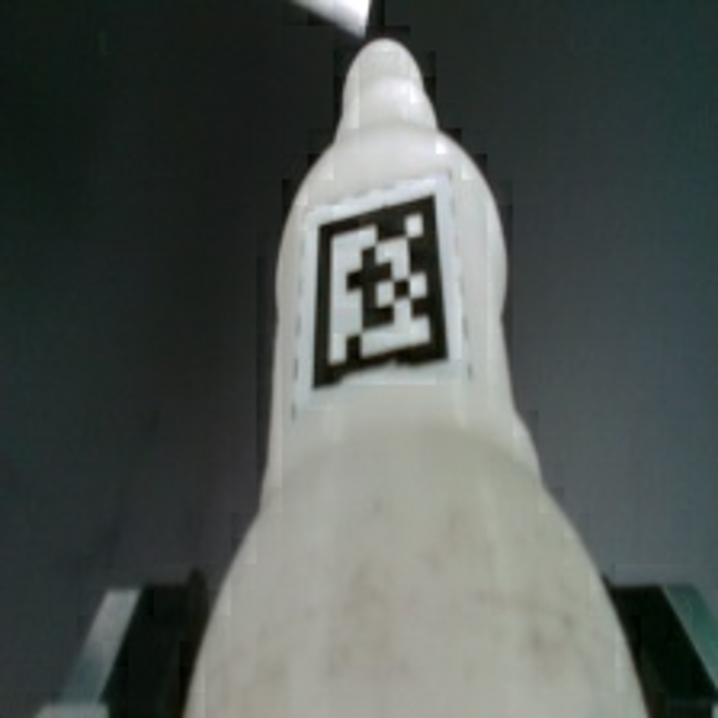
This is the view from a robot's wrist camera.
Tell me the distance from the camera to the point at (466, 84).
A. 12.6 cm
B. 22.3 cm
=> B
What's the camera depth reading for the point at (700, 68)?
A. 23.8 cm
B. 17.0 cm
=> A
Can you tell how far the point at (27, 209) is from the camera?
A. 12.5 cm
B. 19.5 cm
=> B
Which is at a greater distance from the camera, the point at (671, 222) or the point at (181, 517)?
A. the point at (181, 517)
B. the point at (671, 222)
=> B
